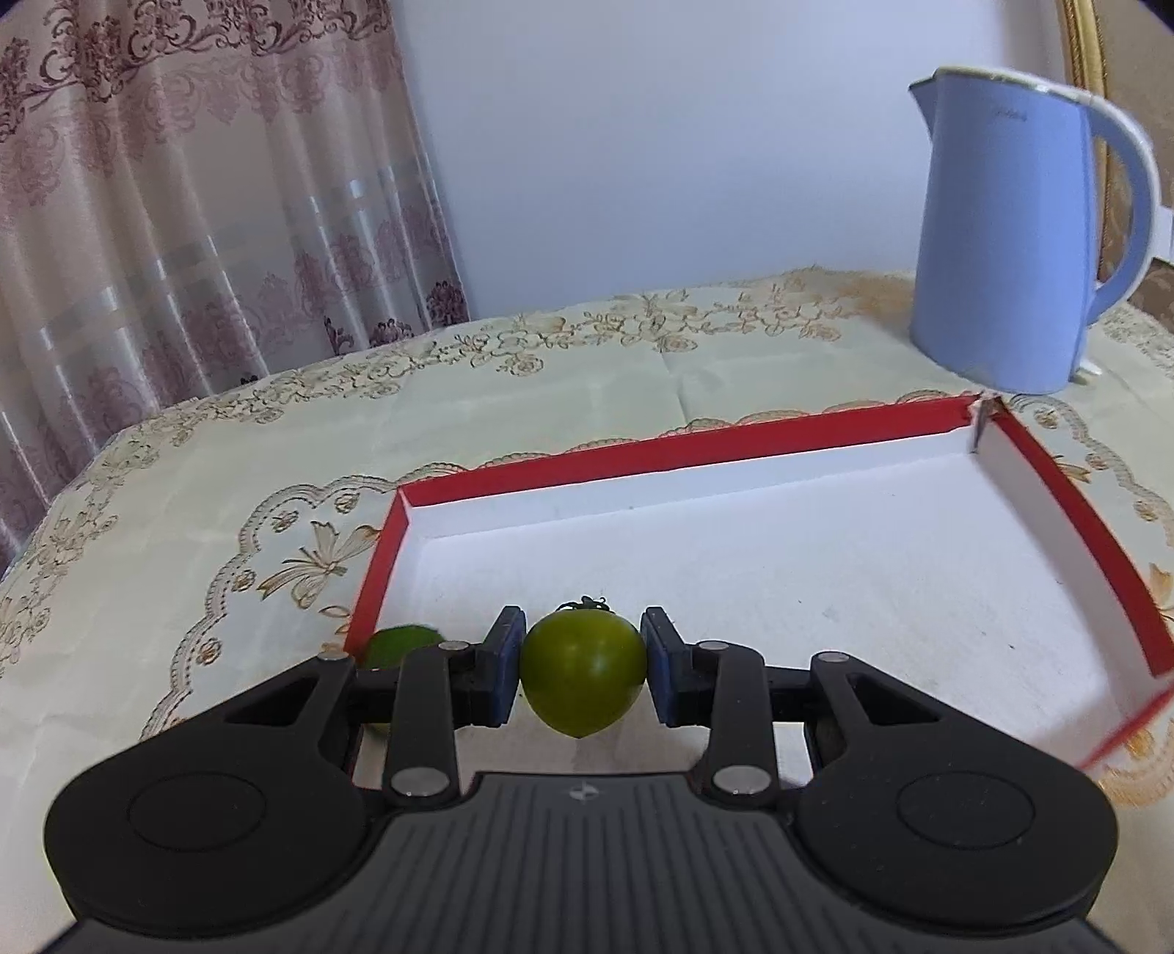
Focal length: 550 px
Would cropping away the right half of this picture keep the blue kettle in view?
Answer:
no
If the screen darkens row by row starting at the top, which of the blue kettle or the round green fruit located at [585, 664] goes dark first?
Answer:
the blue kettle
A tray lid slides in from the camera's right side. Which is hidden last: the blue kettle or the round green fruit located at [585, 664]?
Answer:
the round green fruit
If this scene were split into depth-ordered layers for compositing, would the layer for the blue kettle sit below the layer for the round green fruit located at [585, 664]?
Answer:
yes
Using top-left origin pixel coordinates, which of the blue kettle or the round green fruit located at [585, 664] has the maximum vertical coordinate?
Answer:
the round green fruit
